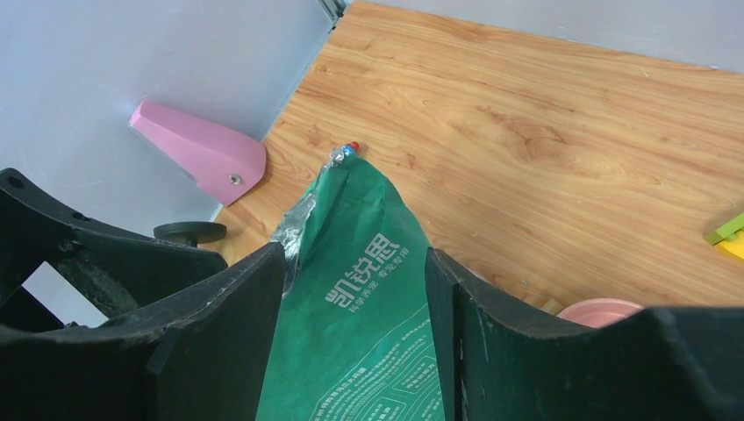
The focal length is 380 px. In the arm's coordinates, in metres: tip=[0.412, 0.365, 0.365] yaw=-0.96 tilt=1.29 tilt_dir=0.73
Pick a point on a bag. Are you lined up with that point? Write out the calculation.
Bag: pixel (352, 360)
Spot straight below the gripper: (357, 256)
Offset right in the image ≈ -0.020 m
Offset up in the image ≈ -0.039 m
Image right, in the arm's axes = (cos(yaw), sin(yaw)) = (cos(-0.96), sin(-0.96)) = (0.574, -0.819)
Image up, in the arm's axes = (-sin(yaw), cos(yaw)) = (0.819, 0.574)
Move = offset right × image right + offset up × image up = -0.020 × (0.574, -0.819) + (-0.039) × (0.819, 0.574) = (-0.043, -0.006) m
Goal = tip + move = (0.412, 0.365) + (-0.043, -0.006) = (0.369, 0.359) m
Length of the move = √((-0.043)² + (-0.006)²) = 0.043 m
Lined up (within 0.02 m)? 0.043 ≥ 0.02, so no
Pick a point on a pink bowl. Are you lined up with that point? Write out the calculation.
Pink bowl: pixel (595, 313)
Spot straight below the gripper: (357, 256)
Offset right in the image ≈ 0.113 m
Offset up in the image ≈ 0.003 m
Image right, in the arm's axes = (cos(yaw), sin(yaw)) = (cos(-0.96), sin(-0.96)) = (0.574, -0.819)
Image up, in the arm's axes = (-sin(yaw), cos(yaw)) = (0.819, 0.574)
Move = offset right × image right + offset up × image up = 0.113 × (0.574, -0.819) + 0.003 × (0.819, 0.574) = (0.067, -0.091) m
Goal = tip + move = (0.412, 0.365) + (0.067, -0.091) = (0.479, 0.274) m
Length of the move = √(0.067² + (-0.091)²) = 0.113 m
Lined up (within 0.02 m)? 0.113 ≥ 0.02, so no
